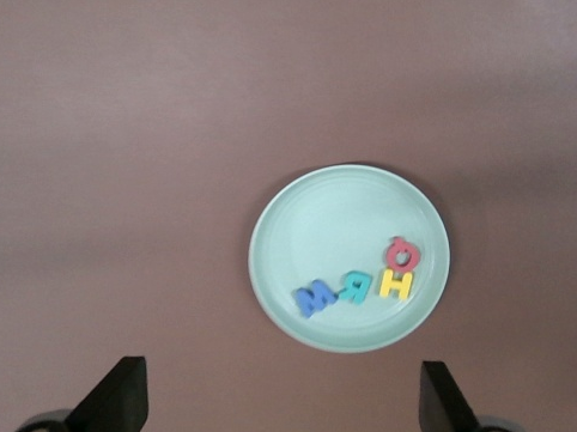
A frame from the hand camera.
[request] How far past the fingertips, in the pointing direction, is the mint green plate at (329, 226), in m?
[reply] 0.322
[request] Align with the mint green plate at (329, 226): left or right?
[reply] right
